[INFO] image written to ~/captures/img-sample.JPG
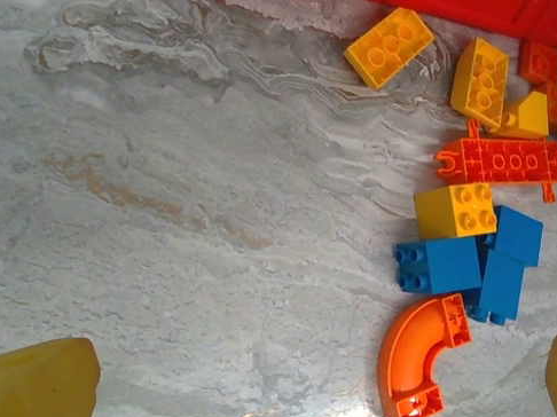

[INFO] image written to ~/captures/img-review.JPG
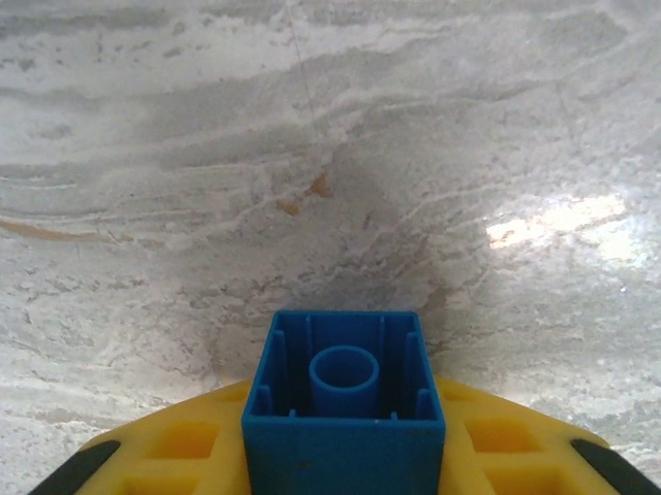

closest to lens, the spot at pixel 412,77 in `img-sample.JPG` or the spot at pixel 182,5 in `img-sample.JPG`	The spot at pixel 182,5 in `img-sample.JPG`
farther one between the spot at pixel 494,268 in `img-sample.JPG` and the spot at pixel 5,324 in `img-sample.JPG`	The spot at pixel 494,268 in `img-sample.JPG`
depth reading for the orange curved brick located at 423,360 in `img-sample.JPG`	27.5 centimeters
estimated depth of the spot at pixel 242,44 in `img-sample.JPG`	27.5 centimeters
